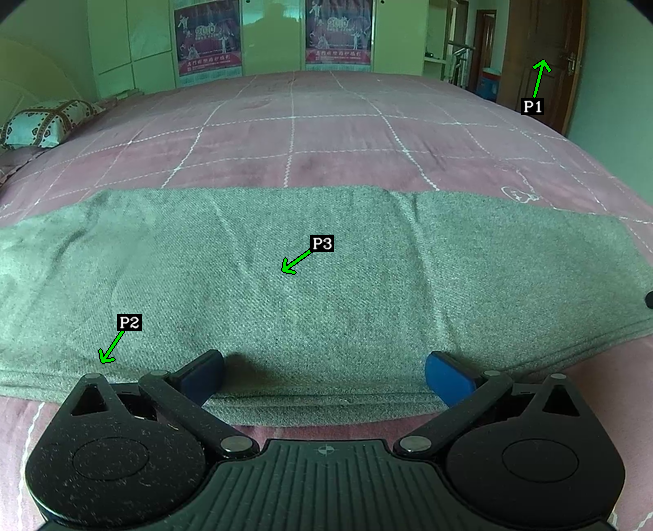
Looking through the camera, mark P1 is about 151 centimetres away.
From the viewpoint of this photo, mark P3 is 19 centimetres away.
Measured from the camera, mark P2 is 14 centimetres away.
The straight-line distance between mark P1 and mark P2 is 294 centimetres.
